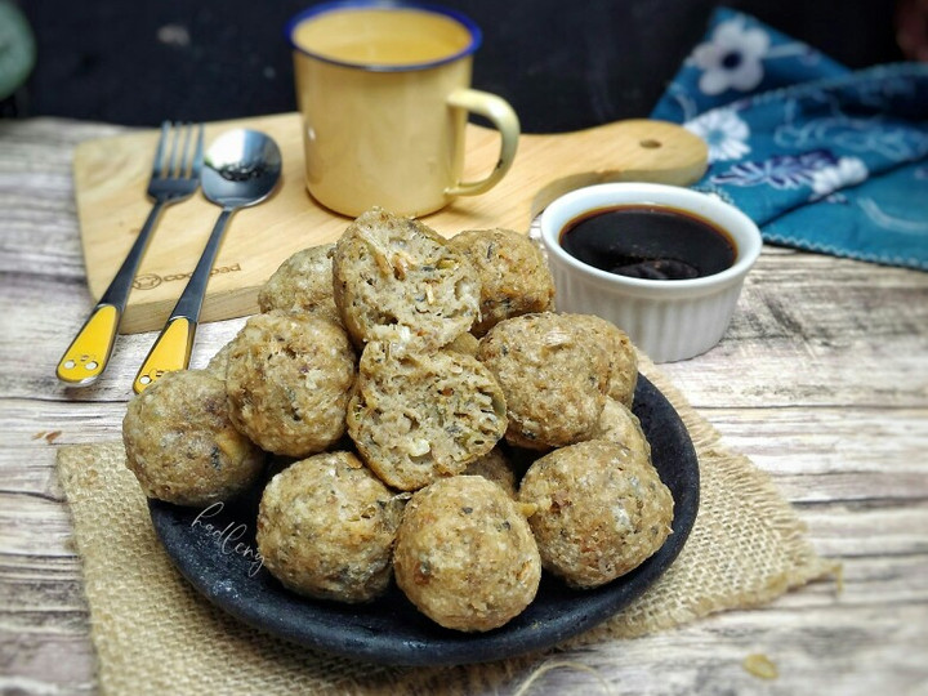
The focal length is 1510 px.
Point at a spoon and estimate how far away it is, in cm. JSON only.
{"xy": [231, 191], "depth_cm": 61.8}
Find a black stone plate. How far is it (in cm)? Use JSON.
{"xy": [393, 614], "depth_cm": 41.6}
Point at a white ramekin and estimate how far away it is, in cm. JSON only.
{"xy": [652, 299], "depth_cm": 53.5}
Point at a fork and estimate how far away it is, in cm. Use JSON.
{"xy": [115, 297], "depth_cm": 54.2}
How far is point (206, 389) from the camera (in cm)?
43.3
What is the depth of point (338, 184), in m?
0.599
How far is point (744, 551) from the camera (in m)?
0.456
